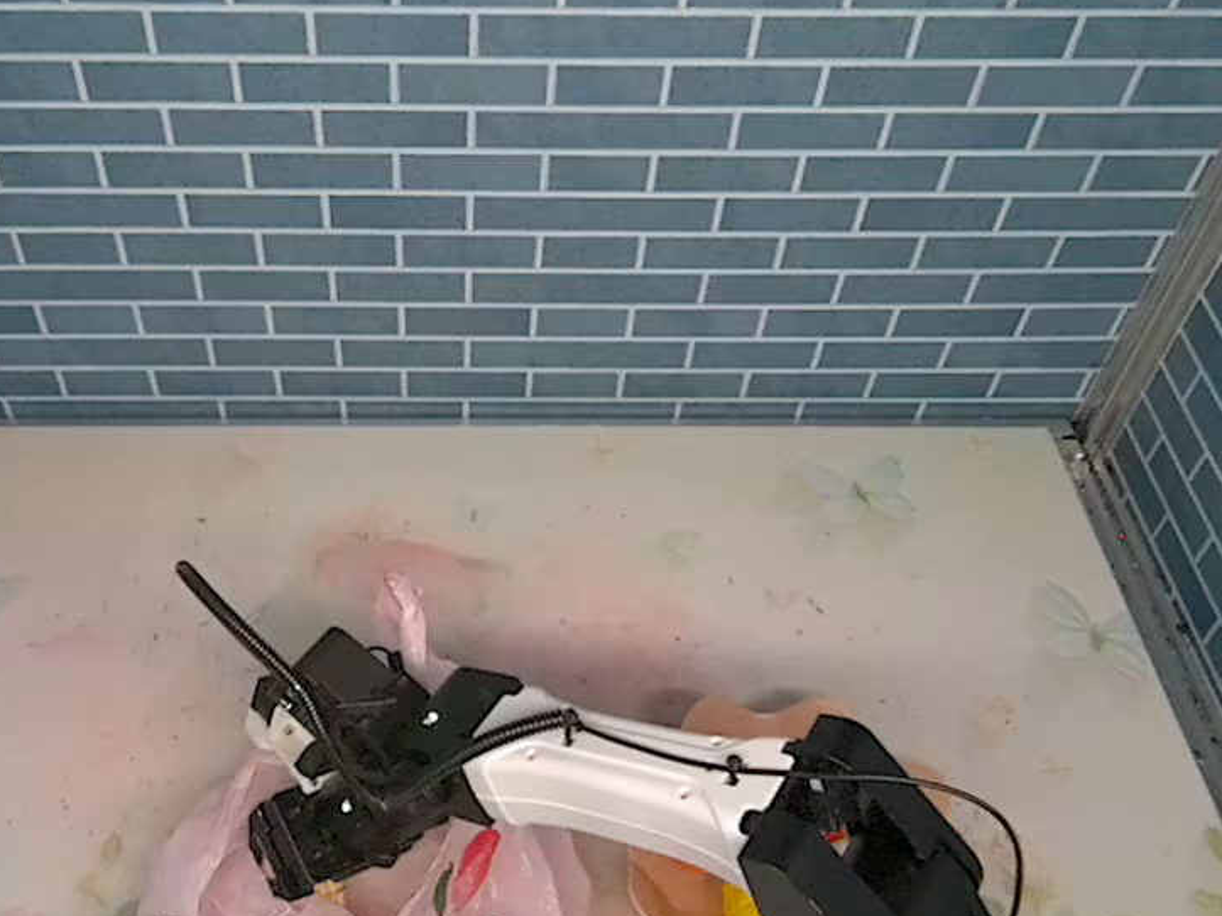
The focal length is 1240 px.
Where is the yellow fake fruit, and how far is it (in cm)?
(742, 901), 54.5 cm
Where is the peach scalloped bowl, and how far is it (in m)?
(685, 906), 0.890 m
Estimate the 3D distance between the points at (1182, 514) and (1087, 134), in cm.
36.8
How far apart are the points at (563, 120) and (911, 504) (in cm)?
49.3
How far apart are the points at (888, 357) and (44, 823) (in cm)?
87.1
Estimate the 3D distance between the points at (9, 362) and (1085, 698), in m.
1.029
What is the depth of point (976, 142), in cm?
102.9
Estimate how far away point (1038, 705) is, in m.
1.047
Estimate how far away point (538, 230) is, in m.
1.097
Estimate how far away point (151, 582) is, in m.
1.118
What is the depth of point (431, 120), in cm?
101.0
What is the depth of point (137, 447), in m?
1.234
